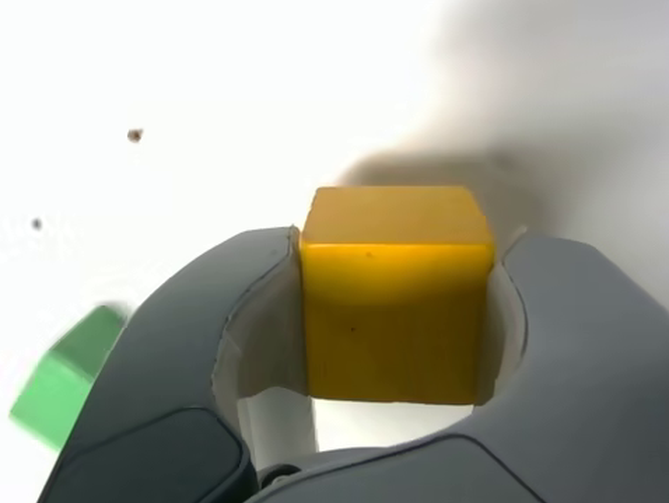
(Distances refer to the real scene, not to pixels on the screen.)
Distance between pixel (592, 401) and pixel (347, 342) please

5 centimeters

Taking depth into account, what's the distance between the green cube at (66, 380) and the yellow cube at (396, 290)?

14 centimeters

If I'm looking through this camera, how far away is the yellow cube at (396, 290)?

11 centimeters

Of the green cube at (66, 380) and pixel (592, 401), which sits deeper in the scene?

the green cube at (66, 380)

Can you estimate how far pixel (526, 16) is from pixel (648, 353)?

12 centimeters

